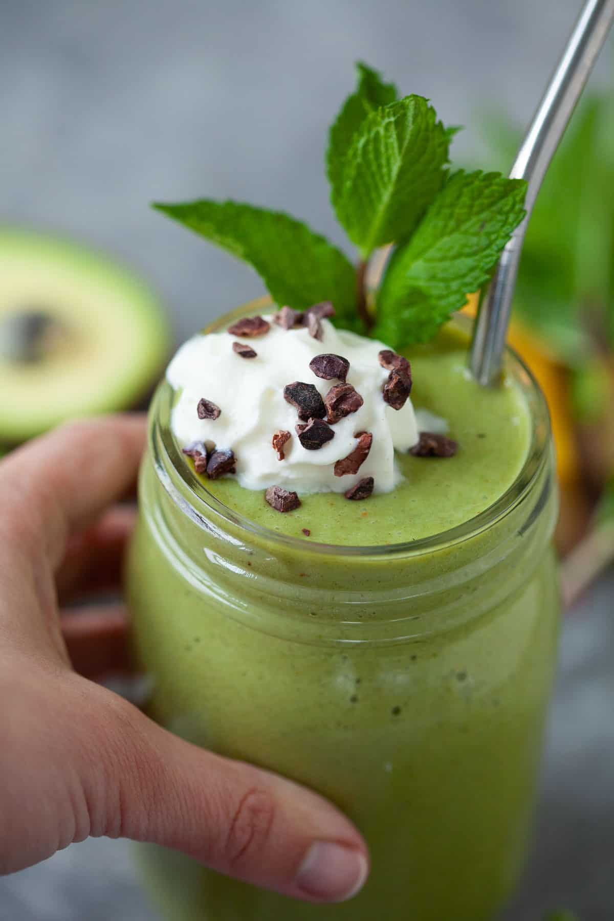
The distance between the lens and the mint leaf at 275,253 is 29.8 cm.
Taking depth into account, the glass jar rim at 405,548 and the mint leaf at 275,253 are 7.1 cm apart.
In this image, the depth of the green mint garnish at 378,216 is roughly 29.0 cm.
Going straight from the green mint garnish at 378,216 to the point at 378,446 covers 4.8 cm.
